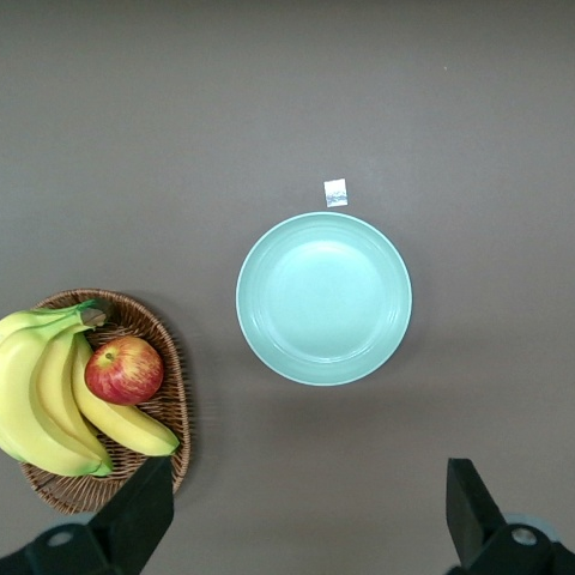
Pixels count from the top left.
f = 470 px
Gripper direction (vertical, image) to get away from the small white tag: down.
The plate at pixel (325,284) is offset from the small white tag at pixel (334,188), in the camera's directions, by 1.1 cm to the left, 11.1 cm down and 0.4 cm forward.
